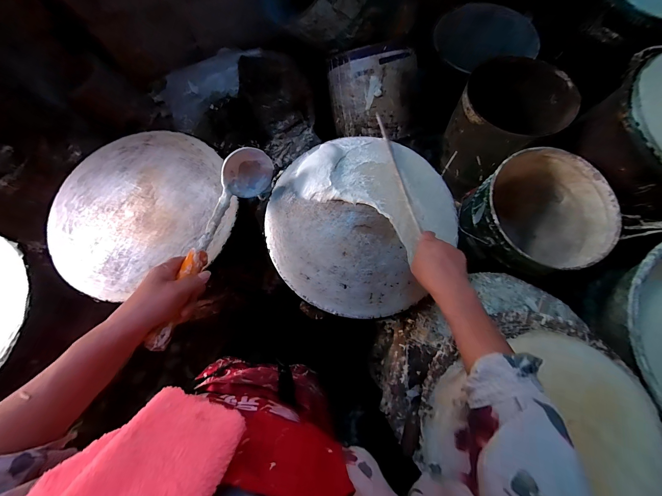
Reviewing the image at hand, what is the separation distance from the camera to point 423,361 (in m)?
0.604

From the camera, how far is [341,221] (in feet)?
1.833

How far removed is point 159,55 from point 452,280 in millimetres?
1051

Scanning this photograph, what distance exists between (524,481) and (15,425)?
465 mm

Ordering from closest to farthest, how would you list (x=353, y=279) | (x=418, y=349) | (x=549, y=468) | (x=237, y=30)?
(x=549, y=468) < (x=353, y=279) < (x=418, y=349) < (x=237, y=30)

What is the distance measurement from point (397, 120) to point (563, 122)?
0.413 metres

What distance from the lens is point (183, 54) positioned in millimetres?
914

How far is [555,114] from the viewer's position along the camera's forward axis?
2.657 feet

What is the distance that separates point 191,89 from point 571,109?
40.06 inches

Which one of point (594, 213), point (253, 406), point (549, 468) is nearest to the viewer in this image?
point (549, 468)

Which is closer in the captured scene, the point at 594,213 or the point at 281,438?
the point at 281,438

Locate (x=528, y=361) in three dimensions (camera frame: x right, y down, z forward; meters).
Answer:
(0.222, 0.128, 0.326)

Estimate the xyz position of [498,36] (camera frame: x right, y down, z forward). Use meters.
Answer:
(0.553, -0.701, 0.956)

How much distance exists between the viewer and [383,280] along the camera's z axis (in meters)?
0.539

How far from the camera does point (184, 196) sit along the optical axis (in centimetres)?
58.6

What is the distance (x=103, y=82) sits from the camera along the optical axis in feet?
2.741

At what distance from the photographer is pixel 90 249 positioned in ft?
1.819

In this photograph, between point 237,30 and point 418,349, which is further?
point 237,30

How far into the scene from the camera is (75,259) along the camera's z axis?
0.556m

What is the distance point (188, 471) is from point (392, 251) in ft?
1.441

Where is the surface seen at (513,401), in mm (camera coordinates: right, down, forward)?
(196, 164, 309)

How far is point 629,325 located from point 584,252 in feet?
0.560

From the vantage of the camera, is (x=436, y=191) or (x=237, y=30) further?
(x=237, y=30)
